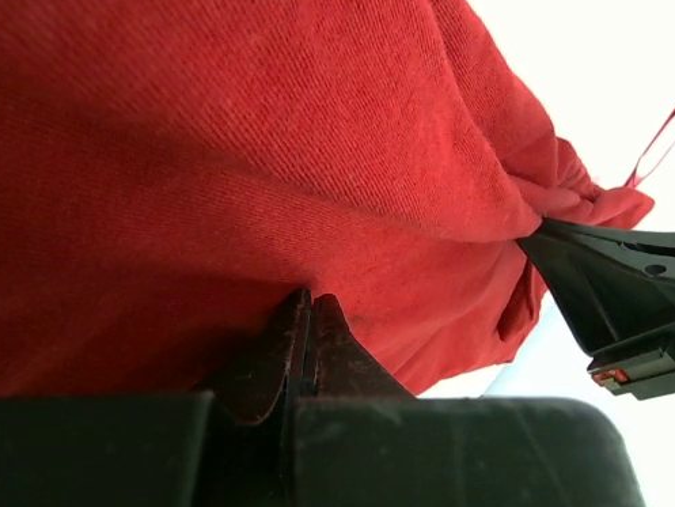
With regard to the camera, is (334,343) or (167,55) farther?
(334,343)

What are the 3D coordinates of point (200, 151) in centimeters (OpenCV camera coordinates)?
(-2.4, -1.8, 9.2)

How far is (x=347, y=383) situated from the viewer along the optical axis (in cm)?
8.2

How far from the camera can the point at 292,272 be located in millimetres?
134

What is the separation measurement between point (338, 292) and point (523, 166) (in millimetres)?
123

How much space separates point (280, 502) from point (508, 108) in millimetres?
156

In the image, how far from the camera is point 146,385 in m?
0.121

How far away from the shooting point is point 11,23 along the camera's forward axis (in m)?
0.065

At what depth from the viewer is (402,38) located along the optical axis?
112 millimetres

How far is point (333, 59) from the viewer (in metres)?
0.102

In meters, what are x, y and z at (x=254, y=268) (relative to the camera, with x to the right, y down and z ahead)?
(-0.019, 0.003, 0.123)

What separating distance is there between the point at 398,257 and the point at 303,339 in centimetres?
8.2

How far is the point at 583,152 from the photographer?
342 millimetres

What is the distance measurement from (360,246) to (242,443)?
0.359 feet

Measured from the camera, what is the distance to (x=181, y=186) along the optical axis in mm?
95

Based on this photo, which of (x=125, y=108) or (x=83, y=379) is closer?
(x=125, y=108)

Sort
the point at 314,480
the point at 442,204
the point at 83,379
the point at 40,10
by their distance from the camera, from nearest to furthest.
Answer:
1. the point at 314,480
2. the point at 40,10
3. the point at 83,379
4. the point at 442,204

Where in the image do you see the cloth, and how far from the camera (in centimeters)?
(170,120), 8.4 centimeters
